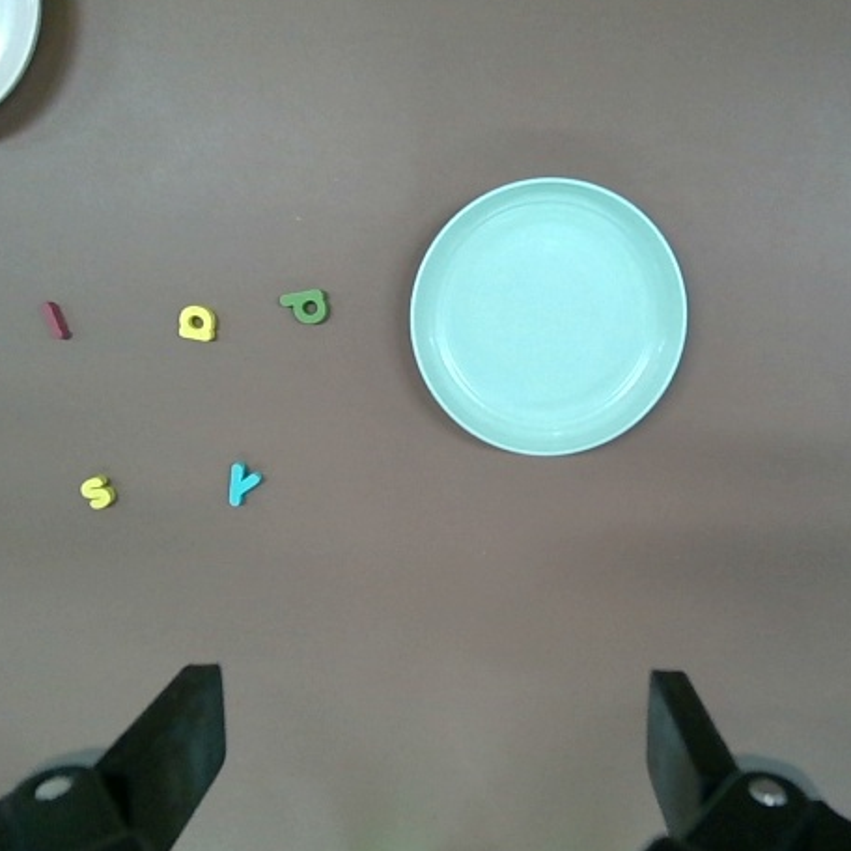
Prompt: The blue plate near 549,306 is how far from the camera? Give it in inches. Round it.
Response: 21 inches.

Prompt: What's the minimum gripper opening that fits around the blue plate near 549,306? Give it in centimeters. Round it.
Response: 20 centimeters.

